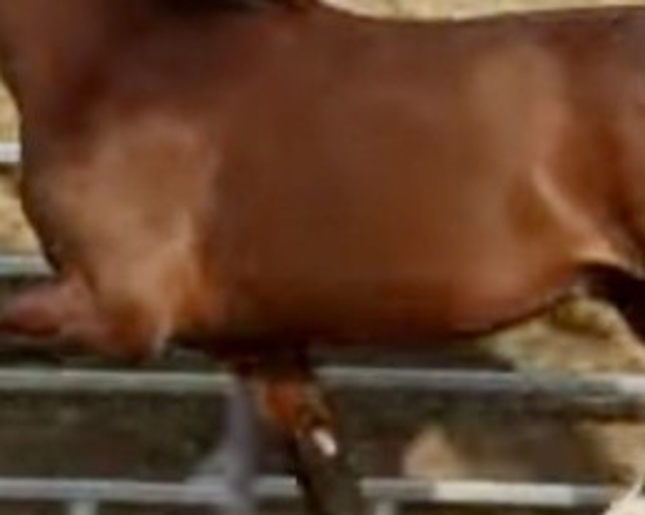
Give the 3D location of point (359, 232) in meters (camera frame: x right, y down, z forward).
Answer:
(0.07, -0.05, 15.95)

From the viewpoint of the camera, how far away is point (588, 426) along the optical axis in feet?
59.7

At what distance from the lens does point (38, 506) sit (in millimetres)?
18510

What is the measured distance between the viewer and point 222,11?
1643 cm

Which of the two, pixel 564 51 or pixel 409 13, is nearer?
pixel 564 51

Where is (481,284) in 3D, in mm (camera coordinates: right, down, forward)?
(306, 53, 15888)

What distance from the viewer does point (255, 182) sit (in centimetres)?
1610

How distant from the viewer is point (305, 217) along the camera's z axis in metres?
16.0

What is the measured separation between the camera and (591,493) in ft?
58.6

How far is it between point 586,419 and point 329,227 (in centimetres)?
230

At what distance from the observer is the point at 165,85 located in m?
16.3

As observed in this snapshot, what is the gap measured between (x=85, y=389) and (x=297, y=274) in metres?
2.23

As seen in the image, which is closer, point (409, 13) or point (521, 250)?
point (521, 250)

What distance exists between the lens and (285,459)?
17.8 meters

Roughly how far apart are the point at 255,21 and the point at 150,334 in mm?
725

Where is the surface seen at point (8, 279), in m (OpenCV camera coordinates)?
(-0.69, 0.05, 18.28)

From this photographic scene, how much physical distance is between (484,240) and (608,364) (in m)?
2.41

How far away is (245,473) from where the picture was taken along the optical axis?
59.1 feet

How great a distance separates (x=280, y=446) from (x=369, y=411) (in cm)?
50

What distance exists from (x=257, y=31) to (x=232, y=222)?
447 millimetres
